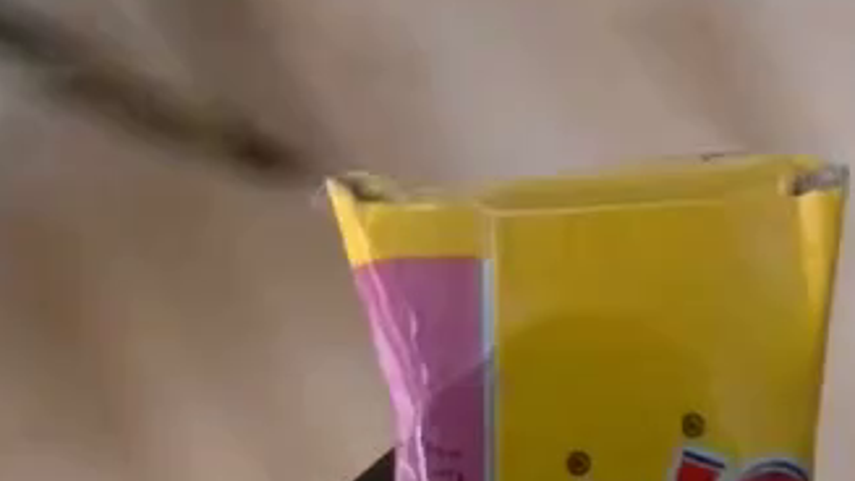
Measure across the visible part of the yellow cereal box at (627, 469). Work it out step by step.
Actual span ≈ 3.2 cm
Edge pixels: (396, 469), (811, 469)
Apparent span = 811 - 396 = 415 px
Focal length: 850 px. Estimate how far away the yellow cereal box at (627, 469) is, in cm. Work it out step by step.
Distance = focal length · actual span / apparent span = 850 · 3.2 / 415 = 6.6 cm
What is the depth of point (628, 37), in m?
0.324
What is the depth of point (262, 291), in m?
0.357
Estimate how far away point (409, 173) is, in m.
0.345
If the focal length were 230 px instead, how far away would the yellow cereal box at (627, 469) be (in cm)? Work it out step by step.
Distance = focal length · actual span / apparent span = 230 · 3.2 / 415 = 1.8 cm
